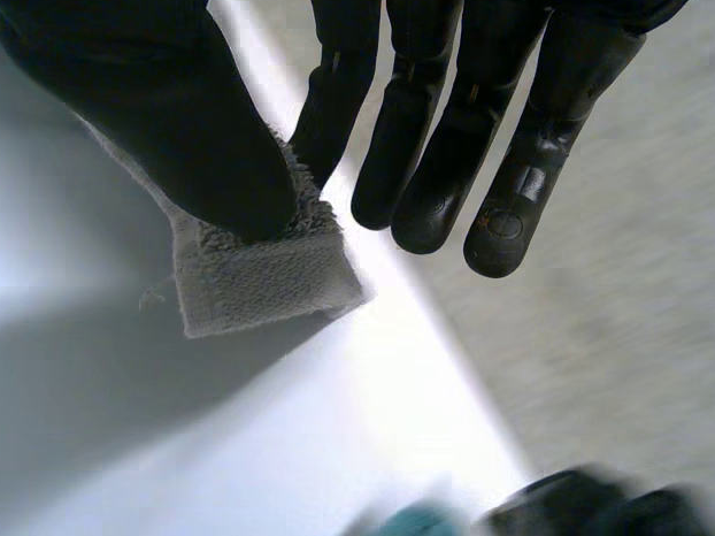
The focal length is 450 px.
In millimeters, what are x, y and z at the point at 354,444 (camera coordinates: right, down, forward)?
(-2, 125, 322)

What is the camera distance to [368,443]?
334mm

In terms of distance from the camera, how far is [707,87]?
1.500 ft

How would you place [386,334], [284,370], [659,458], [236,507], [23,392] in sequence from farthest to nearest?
[659,458] > [386,334] > [284,370] > [236,507] > [23,392]

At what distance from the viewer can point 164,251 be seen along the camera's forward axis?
26.7cm

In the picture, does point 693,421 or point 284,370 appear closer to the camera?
point 284,370

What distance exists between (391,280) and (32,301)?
38.6 centimetres

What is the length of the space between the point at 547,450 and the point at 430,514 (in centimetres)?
41.0

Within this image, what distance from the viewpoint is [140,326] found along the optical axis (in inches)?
9.03

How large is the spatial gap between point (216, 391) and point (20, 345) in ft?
0.317

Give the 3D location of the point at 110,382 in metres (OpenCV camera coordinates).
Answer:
(-0.112, 0.052, 0.204)

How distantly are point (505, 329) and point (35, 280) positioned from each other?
0.507m

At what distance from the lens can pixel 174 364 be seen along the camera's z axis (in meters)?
0.235

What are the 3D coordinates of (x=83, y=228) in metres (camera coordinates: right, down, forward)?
(-0.141, -0.020, 0.230)

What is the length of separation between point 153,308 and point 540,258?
0.451 m

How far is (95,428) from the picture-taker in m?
0.190

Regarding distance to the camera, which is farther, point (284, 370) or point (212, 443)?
point (284, 370)

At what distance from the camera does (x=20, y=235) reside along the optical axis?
202mm

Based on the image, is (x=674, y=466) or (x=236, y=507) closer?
(x=236, y=507)

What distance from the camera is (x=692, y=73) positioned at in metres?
0.461

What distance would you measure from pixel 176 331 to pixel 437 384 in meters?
0.317

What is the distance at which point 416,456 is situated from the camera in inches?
14.95

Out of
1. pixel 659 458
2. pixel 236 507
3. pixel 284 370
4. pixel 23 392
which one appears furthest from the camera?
pixel 659 458
